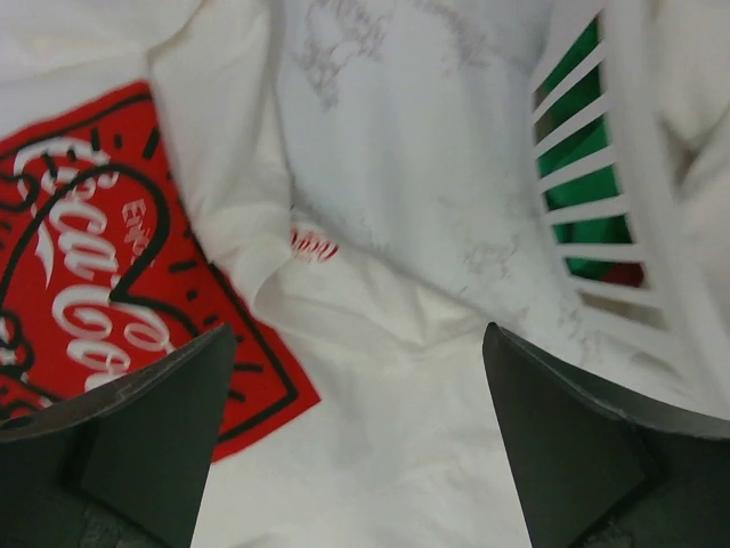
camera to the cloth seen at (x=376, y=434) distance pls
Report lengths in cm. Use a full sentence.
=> Seen from the camera, the cloth seen at (x=376, y=434) lies at a depth of 32.6 centimeters.
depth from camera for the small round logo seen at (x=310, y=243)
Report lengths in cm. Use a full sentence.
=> Measured from the camera, the small round logo seen at (x=310, y=243) is 32.1 centimeters away.
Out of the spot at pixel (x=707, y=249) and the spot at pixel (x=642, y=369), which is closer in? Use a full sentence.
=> Of the spot at pixel (x=707, y=249) and the spot at pixel (x=642, y=369), the lower depth value goes to the spot at pixel (x=707, y=249).
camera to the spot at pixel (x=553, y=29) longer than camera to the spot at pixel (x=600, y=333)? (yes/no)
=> no
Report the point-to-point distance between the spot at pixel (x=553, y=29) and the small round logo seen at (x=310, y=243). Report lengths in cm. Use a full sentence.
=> Measured point to point, the spot at pixel (x=553, y=29) and the small round logo seen at (x=310, y=243) are 20.5 centimeters apart.
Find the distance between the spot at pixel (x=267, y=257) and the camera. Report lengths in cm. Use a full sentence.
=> Looking through the camera, the spot at pixel (x=267, y=257) is about 30.6 centimeters away.
